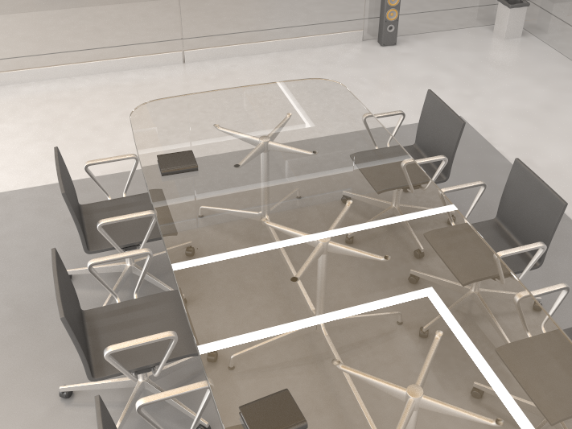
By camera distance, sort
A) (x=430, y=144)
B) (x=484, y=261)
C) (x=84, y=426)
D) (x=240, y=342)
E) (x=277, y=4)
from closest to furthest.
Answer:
(x=240, y=342), (x=484, y=261), (x=84, y=426), (x=430, y=144), (x=277, y=4)

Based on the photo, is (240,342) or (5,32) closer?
(240,342)

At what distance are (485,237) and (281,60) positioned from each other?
3254 mm

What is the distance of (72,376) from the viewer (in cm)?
351

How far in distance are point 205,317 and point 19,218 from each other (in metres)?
2.17

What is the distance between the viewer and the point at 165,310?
10.7ft

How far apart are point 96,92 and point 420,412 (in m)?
4.25

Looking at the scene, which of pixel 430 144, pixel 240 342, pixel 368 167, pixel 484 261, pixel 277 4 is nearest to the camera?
pixel 240 342

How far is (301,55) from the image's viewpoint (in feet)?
21.2

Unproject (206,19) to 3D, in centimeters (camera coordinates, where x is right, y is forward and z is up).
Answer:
(-68, 612, 167)

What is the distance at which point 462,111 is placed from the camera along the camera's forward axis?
5.64 meters

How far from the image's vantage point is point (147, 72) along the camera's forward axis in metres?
6.13

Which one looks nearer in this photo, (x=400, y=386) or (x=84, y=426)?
(x=400, y=386)

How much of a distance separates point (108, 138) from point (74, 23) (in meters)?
1.19

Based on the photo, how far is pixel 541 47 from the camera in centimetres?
668

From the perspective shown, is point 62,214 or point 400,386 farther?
point 62,214

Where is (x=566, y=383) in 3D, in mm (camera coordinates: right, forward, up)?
(1014, 2545, -611)

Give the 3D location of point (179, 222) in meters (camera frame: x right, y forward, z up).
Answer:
(-0.48, 3.29, -0.04)

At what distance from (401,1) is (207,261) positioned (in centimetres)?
440

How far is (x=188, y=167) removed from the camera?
11.8 ft

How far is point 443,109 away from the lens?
13.4 ft

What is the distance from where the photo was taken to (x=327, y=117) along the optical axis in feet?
13.4

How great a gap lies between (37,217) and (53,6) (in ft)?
6.71
